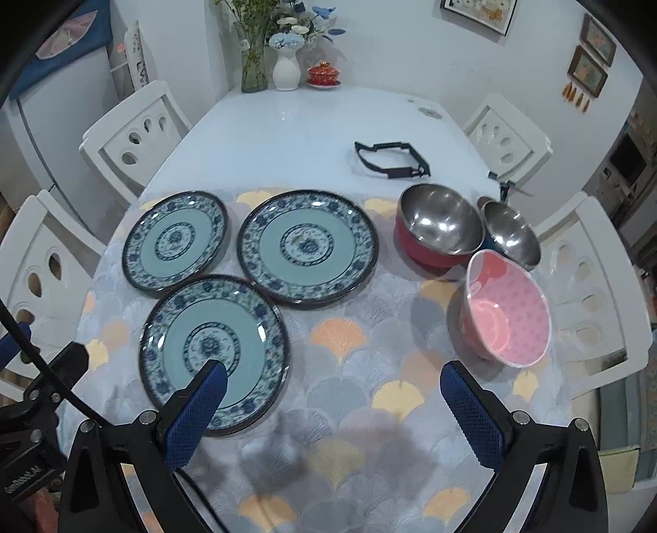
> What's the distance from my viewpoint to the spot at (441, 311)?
28.9 cm
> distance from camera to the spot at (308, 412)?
22.7 cm
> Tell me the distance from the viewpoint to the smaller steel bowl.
31.4 cm
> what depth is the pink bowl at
28.1 cm
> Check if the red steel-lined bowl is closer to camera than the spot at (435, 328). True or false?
false
